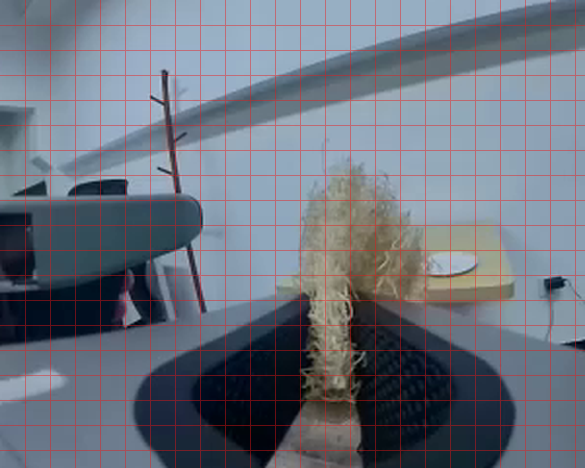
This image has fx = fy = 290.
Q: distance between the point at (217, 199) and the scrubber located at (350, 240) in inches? I'd say 64.3 inches.
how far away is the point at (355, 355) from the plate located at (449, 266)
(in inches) 26.0 inches
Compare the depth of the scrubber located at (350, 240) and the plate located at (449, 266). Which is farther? The plate lies farther out.
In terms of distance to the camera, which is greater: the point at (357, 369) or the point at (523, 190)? The point at (523, 190) is the more distant one.
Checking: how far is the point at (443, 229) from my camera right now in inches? I'd say 39.7 inches.
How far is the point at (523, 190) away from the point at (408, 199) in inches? They're about 17.6 inches apart.
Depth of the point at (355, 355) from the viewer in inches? The camera is 4.2 inches from the point at (355, 355).
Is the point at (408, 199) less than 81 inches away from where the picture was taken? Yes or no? yes
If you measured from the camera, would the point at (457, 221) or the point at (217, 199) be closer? The point at (457, 221) sits closer.
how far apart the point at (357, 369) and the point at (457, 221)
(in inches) Somewhere around 44.3 inches.
